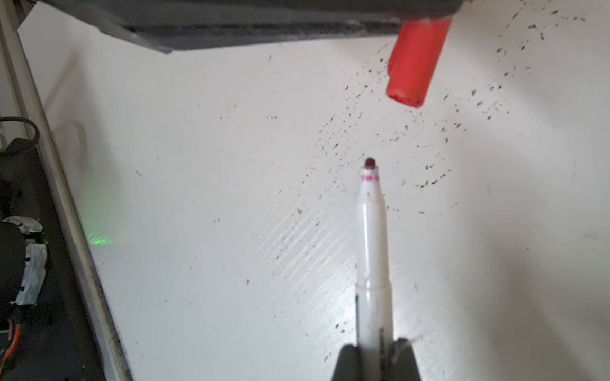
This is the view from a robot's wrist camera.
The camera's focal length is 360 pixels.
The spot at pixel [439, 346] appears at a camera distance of 14 centimeters.
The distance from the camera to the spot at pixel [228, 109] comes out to 22 centimeters.
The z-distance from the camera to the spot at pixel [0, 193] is 30 centimeters.
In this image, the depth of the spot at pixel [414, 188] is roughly 15 centimeters.
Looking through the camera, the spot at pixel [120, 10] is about 7 centimeters away.
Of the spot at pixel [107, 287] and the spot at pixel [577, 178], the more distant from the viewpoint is the spot at pixel [107, 287].
